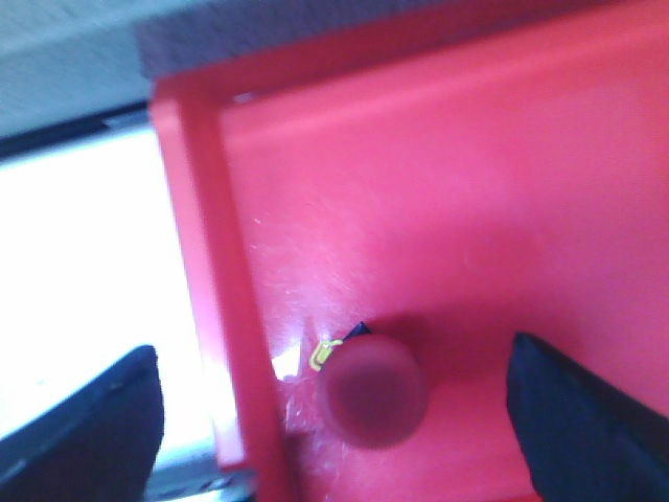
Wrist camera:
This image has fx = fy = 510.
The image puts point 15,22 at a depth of 17.7cm.
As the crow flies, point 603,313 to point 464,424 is 8.2cm.
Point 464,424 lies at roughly 23.8cm from the camera.
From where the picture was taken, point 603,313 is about 23.8cm away.
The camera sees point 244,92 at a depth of 25.8cm.
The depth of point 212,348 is 22.2cm.
